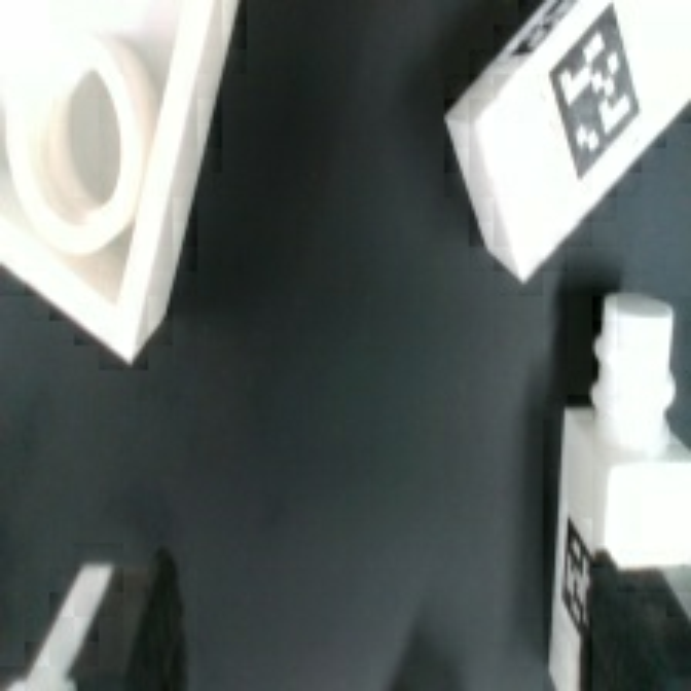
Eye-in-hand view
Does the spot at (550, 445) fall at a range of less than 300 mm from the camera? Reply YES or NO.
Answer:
YES
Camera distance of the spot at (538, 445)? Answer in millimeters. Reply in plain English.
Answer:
The depth of the spot at (538, 445) is 183 mm.
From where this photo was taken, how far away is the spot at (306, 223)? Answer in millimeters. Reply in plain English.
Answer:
Measured from the camera, the spot at (306, 223) is 164 mm away.
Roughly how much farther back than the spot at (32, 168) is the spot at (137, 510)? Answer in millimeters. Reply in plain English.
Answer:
Behind the spot at (32, 168), at a greater camera distance, sits the spot at (137, 510), by 44 mm.
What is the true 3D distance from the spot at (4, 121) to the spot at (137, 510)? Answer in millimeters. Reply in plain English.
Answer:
From the spot at (4, 121) to the spot at (137, 510) it is 82 mm.
